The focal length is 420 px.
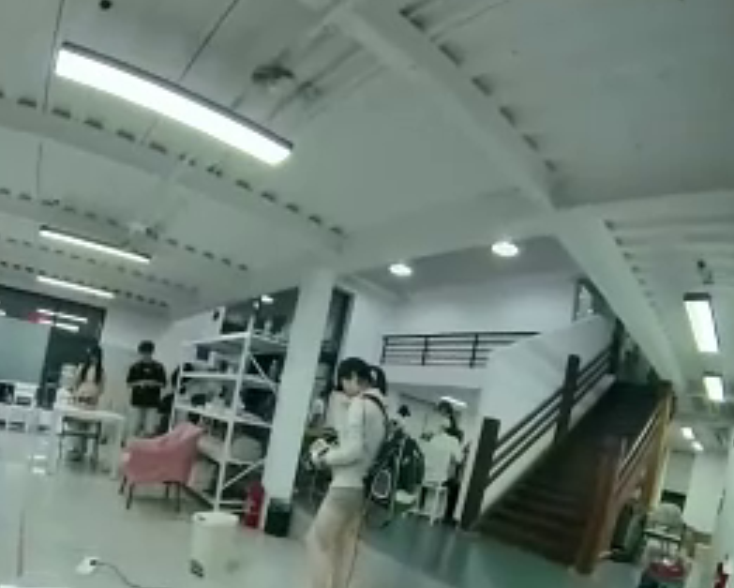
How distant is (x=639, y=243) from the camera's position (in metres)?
3.042

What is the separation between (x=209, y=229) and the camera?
4522 mm

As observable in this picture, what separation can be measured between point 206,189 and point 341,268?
1.442m

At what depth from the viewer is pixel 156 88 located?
1.841m

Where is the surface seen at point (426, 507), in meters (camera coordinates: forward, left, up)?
(4.536, -0.746, -2.451)

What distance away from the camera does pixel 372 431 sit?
2095 mm

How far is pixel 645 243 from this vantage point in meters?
3.016

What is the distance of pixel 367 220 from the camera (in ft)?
12.642

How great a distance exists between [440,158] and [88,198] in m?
3.369

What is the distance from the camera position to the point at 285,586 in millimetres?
2272

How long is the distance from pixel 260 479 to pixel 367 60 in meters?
3.594

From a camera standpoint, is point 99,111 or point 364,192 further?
point 364,192

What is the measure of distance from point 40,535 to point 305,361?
2786 mm

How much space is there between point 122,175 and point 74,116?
0.913m

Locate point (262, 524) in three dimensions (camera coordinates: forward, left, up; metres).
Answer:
(3.485, 0.980, -2.119)

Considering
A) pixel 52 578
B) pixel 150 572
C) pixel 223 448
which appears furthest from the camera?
pixel 223 448

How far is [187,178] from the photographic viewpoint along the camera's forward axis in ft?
10.530

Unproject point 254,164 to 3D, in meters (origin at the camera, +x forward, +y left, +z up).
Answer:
(3.228, 0.804, 0.982)

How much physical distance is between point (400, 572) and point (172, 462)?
2410 mm

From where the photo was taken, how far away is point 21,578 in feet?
4.793

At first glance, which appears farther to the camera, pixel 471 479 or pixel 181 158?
pixel 471 479

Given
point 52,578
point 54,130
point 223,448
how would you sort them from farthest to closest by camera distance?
point 223,448 > point 54,130 > point 52,578
